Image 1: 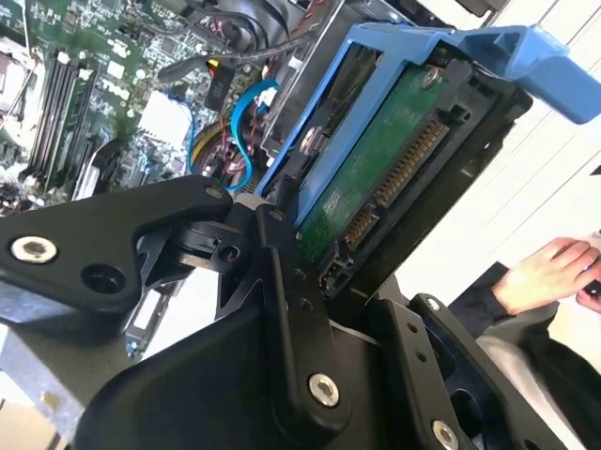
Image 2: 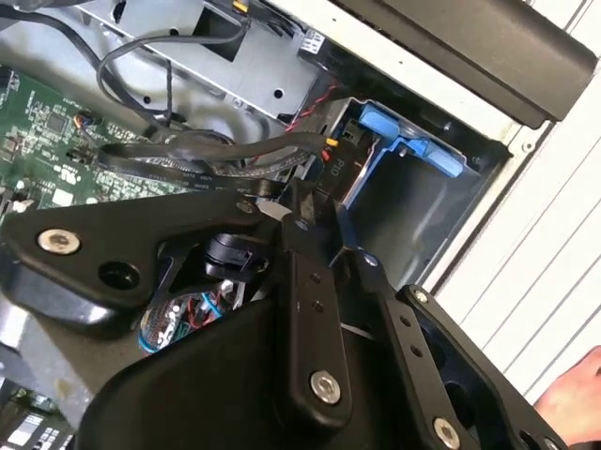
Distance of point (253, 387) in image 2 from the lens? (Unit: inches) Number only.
2.7
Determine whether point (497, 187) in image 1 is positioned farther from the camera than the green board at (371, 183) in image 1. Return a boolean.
true
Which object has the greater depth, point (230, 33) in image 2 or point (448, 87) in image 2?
point (230, 33) in image 2
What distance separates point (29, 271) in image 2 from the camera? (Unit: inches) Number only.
2.5
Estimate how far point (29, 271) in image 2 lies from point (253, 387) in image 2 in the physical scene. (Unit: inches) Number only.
1.7
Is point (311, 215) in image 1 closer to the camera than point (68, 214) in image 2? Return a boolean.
false
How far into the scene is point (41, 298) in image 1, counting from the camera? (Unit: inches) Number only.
2.4
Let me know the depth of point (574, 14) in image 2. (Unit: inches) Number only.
10.8
